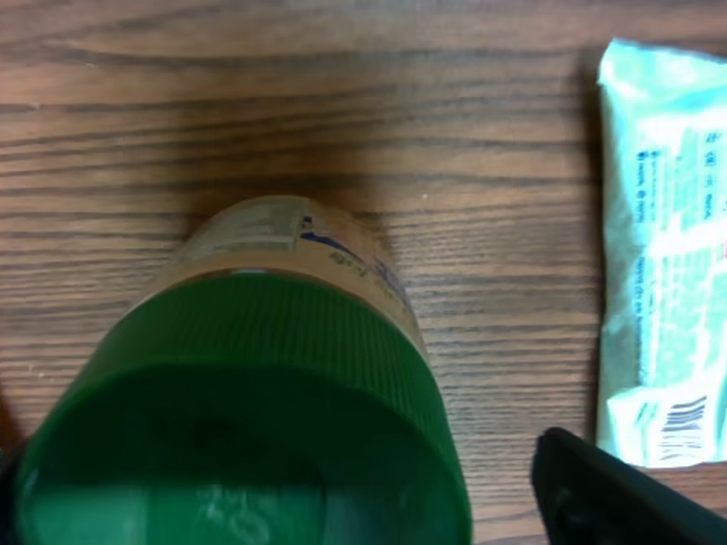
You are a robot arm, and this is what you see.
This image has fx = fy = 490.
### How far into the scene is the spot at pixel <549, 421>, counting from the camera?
approx. 16.9 centimetres

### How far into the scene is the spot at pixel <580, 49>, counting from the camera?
approx. 12.8 centimetres

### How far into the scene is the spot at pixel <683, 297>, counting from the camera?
approx. 13.0 centimetres

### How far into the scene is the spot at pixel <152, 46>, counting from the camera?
approx. 11.9 centimetres

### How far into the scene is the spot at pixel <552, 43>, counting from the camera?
approx. 12.7 centimetres

